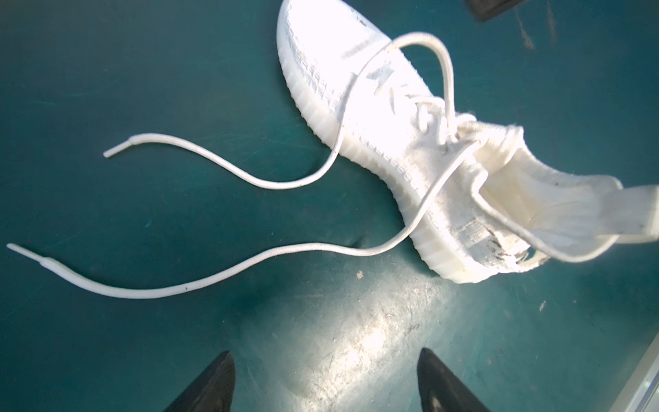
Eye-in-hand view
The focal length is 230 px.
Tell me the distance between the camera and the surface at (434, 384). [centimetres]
Around 7.7 centimeters.
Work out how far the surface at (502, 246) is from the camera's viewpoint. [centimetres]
Around 13.4 centimeters.
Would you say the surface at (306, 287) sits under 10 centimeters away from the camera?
No.
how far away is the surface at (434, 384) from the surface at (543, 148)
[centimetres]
Around 28.1 centimeters.
